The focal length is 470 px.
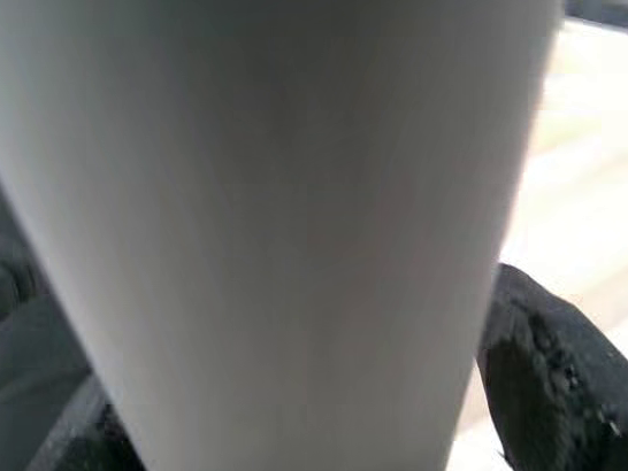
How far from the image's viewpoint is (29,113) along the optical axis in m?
0.043

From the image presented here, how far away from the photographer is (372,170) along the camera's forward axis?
4.6 cm

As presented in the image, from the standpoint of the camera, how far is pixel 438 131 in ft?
0.149

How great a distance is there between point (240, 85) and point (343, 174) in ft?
0.041

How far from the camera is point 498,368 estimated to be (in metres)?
0.072

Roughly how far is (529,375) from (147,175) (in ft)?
0.185

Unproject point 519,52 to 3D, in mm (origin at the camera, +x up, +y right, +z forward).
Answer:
(18, 20, 45)

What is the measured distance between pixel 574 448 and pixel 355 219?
0.136 feet

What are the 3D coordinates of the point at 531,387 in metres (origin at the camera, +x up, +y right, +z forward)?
(-0.021, 0.030, 0.065)

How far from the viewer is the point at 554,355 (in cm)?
6.3

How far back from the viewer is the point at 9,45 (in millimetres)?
40

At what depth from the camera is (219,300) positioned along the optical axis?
0.165 feet

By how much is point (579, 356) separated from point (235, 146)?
5.2 centimetres

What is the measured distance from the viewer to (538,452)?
63 millimetres

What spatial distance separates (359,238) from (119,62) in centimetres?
2.8

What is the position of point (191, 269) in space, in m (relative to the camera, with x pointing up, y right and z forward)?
(-0.004, -0.013, 0.049)

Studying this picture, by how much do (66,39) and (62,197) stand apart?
0.052 ft

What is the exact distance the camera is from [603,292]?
0.248m
